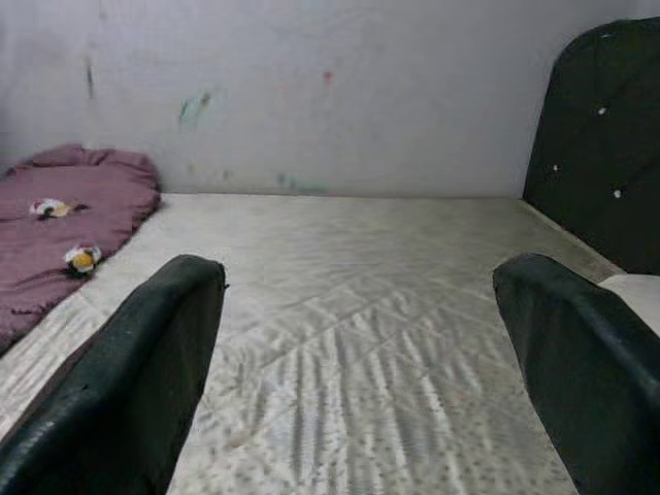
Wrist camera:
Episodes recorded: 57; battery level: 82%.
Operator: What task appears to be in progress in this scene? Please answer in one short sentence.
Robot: No specific task is evident, as the empty gripper is simply facing a bed.
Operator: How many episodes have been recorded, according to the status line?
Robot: 57 episodes
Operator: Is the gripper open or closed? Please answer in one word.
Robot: Open
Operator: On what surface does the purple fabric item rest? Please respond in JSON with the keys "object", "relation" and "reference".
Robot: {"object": "purple fabric item", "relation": "on", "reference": "bed"}
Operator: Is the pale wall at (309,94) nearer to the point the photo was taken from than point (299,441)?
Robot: no
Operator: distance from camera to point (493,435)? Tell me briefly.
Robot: It's about 55.9 cm away.
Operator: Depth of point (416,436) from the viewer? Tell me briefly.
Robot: Maybe 55.2 cm.
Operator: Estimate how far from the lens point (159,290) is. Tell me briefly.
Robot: Roughly 7.3 cm.
